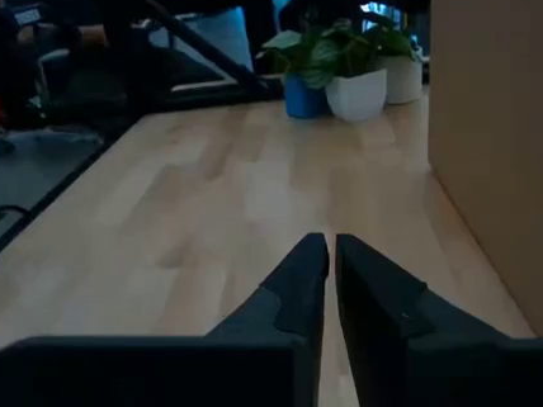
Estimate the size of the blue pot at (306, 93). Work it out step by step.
True size ≈ 6.3 cm
Opposite edges: (283, 98), (323, 92)
Size in pixels = sqrt((323 - 283)^2 + (98 - 92)^2) = 40 px
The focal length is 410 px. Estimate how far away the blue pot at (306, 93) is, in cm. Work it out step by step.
Distance from the camera = focal length * true size / size in pixels = 410 * 6.3 / 40 = 64.6 cm
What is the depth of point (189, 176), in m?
0.526
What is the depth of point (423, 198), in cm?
40.7
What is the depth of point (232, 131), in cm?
65.3
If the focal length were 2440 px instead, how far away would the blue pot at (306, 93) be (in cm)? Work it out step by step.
Distance from the camera = focal length * true size / size in pixels = 2440 * 6.3 / 40 = 384.3 cm
